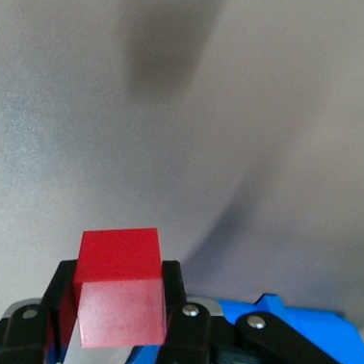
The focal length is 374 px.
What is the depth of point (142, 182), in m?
0.27
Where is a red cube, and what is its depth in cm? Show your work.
Position in the image: (119, 287)
Edges: (115, 229), (122, 346)
Size in pixels = sqrt((122 - 115)^2 + (346 - 229)^2) = 117 px
Real size ≈ 4.8 cm
Depth = focal length * real size / size in pixels = 374 * 4.8 / 117 = 15.3 cm
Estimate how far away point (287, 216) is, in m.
0.31
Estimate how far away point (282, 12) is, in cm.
21.1
